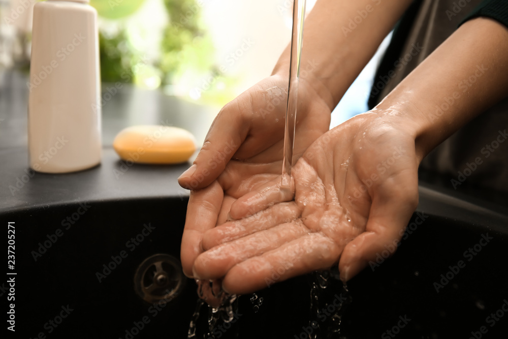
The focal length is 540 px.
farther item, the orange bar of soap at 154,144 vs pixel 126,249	The orange bar of soap at 154,144.
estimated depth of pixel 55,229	40.9 cm.
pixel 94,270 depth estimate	43.1 cm.
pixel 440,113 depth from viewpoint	43.2 cm.
